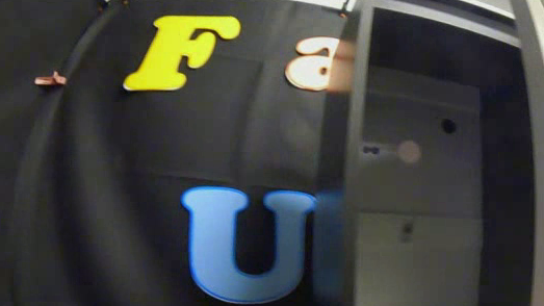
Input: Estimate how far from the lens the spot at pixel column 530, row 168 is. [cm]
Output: 47.9 cm
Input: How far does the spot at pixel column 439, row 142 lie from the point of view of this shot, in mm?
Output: 685 mm
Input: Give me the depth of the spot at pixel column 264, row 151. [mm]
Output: 852 mm
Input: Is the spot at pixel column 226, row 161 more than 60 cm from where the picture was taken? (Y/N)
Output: Y
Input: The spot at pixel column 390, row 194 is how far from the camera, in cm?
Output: 63.8 cm
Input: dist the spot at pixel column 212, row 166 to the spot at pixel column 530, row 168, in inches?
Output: 27.8 in
